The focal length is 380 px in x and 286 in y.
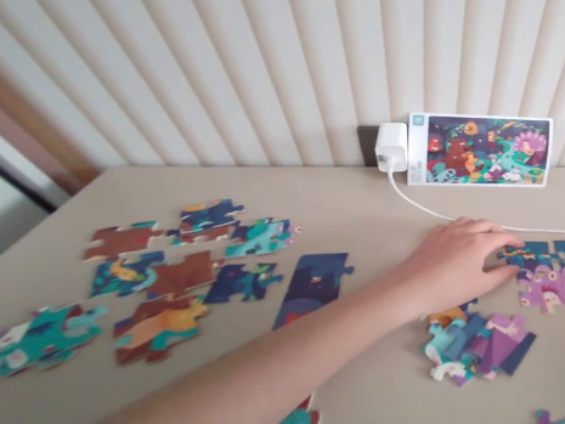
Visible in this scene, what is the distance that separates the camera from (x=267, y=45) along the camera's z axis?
39.1 centimetres

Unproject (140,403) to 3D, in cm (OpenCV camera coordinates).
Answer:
(-6.1, 13.3, 30.9)

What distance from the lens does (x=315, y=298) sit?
15.32 inches

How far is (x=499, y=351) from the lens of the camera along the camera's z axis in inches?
11.77

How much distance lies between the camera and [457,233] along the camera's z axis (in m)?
0.329

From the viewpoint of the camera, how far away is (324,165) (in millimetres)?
542

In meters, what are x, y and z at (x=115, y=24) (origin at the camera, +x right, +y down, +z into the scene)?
(-0.138, -0.219, 0.419)

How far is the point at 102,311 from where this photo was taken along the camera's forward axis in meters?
0.441

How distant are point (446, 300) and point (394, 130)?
9.65 inches

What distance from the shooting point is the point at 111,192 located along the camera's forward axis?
56.7cm

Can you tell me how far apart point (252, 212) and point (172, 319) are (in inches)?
5.38

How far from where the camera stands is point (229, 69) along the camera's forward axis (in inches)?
16.96

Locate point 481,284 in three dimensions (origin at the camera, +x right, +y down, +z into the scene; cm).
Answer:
(15.2, 9.1, 31.4)

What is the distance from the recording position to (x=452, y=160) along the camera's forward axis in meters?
0.431
